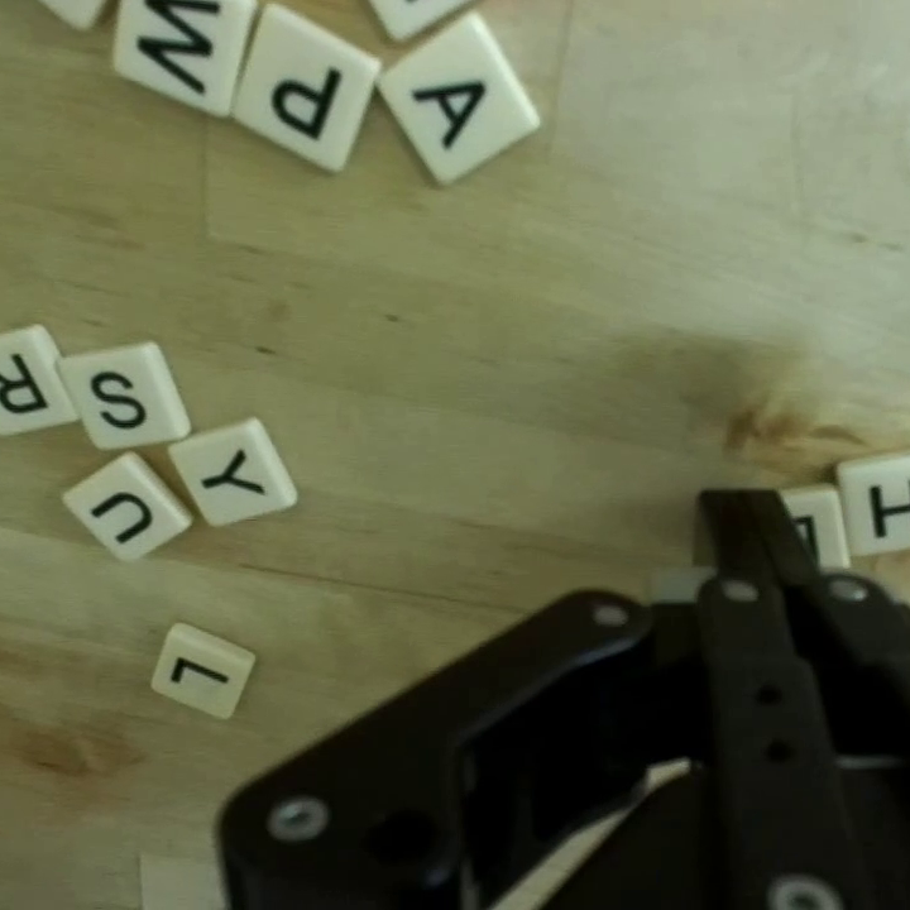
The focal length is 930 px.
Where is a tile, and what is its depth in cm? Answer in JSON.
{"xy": [450, 90], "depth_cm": 14.0}
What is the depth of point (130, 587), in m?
0.20
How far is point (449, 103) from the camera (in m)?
0.14
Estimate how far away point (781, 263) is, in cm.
15.2
